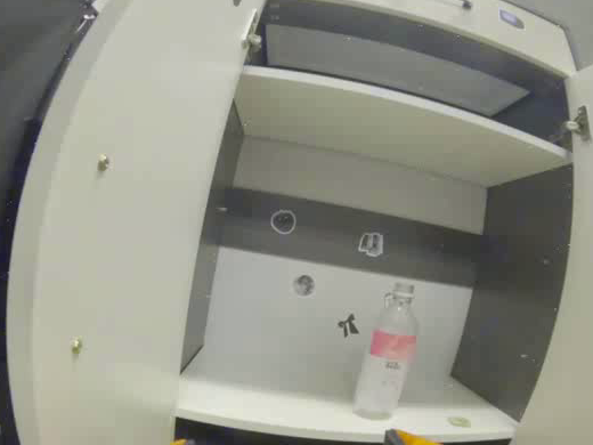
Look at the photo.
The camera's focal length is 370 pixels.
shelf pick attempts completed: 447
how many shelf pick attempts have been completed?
447 attempts
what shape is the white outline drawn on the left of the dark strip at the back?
roughly a circle
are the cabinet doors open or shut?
open
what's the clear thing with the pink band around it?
it's a bottle with a pink label.
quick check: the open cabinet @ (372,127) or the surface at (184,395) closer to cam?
The surface at (184,395).
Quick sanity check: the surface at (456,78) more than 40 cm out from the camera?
Yes.
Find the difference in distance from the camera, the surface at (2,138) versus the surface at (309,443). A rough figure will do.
10 cm.
